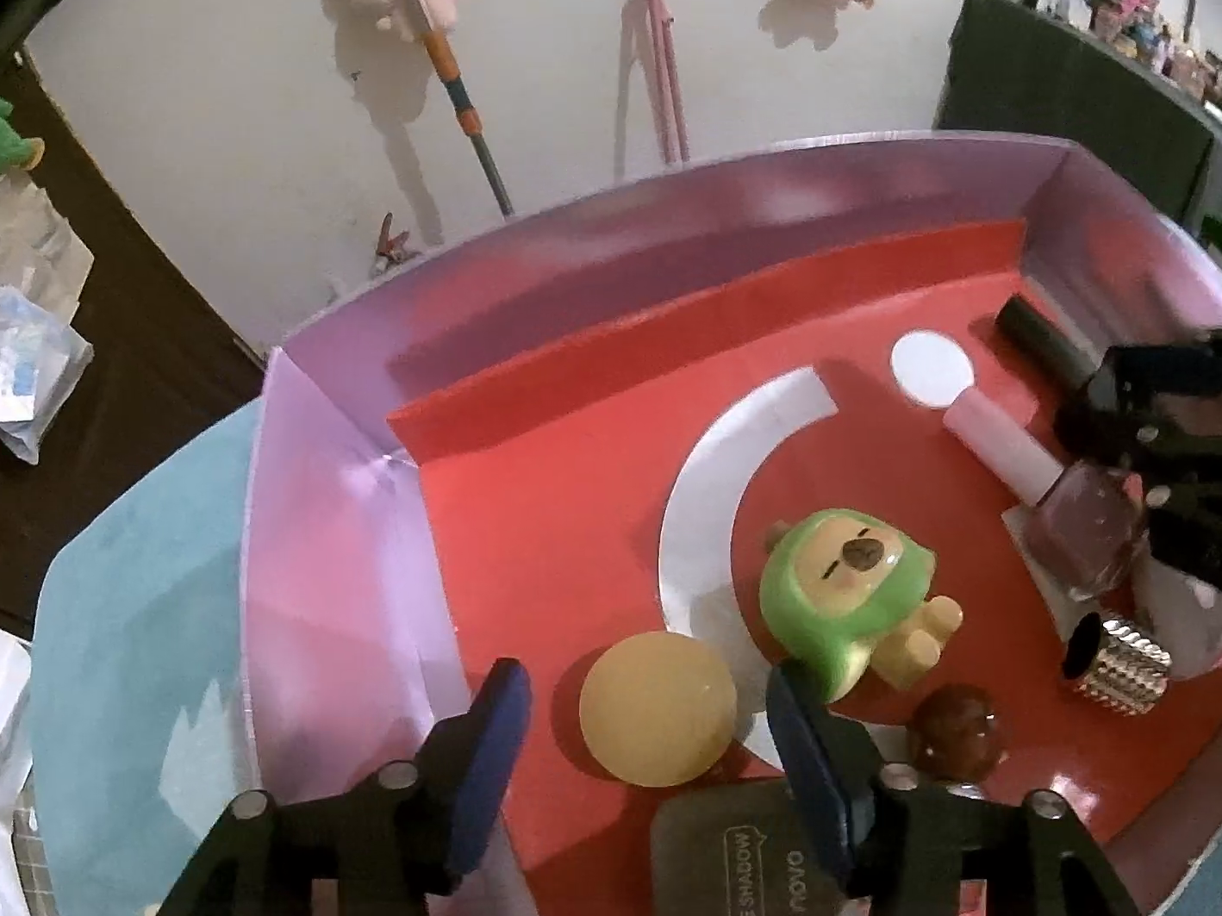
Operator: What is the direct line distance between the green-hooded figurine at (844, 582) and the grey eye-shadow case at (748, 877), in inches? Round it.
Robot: roughly 3 inches
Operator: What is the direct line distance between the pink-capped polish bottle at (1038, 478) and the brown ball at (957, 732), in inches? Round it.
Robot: roughly 3 inches
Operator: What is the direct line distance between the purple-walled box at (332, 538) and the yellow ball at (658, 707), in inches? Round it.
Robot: roughly 4 inches
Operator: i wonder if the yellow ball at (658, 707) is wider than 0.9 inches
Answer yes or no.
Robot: yes
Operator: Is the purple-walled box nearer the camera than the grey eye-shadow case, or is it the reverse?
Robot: the grey eye-shadow case
